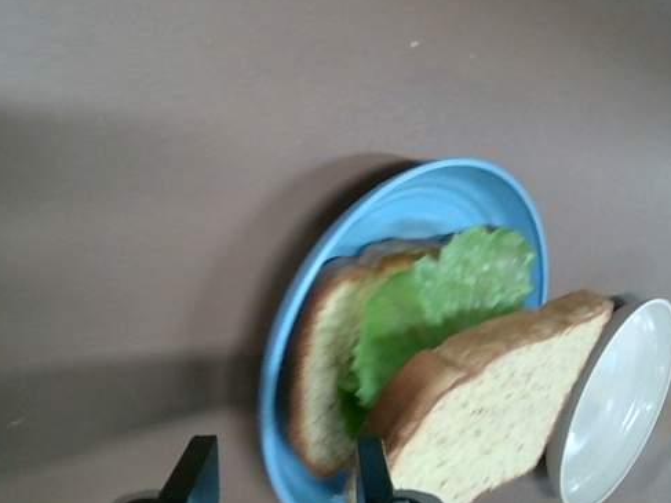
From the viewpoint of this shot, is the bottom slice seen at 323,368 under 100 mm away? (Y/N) N
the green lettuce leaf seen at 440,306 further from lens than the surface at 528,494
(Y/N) N
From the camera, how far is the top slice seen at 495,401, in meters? 0.229 m
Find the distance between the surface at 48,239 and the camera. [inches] 6.5 in
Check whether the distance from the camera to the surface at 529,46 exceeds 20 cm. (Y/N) Y
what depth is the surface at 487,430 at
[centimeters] 23.4 cm
